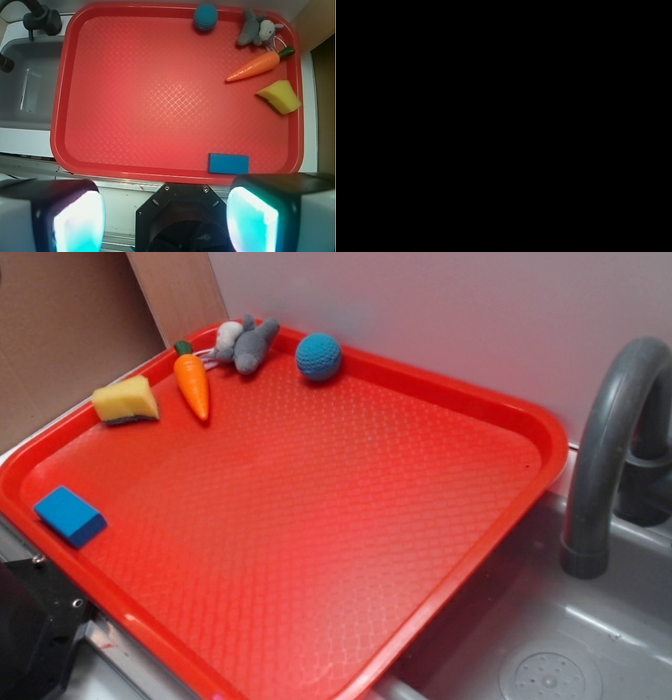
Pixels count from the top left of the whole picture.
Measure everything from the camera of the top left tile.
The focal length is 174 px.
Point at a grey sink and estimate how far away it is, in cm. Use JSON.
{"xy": [26, 89], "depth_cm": 29.6}
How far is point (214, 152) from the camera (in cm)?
27.1
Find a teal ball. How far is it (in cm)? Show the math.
Pixel: (206, 16)
Endpoints: (193, 17), (218, 17)
Size in pixels = 218 - 193 = 25 px
Real size: about 3.9 cm
Depth = focal length * real size / size in pixels = 174 * 3.9 / 25 = 27.1 cm
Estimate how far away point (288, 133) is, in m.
0.270
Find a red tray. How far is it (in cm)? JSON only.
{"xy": [59, 104], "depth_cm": 27.4}
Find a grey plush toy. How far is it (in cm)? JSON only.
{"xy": [257, 30], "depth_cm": 26.3}
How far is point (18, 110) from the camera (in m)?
0.293
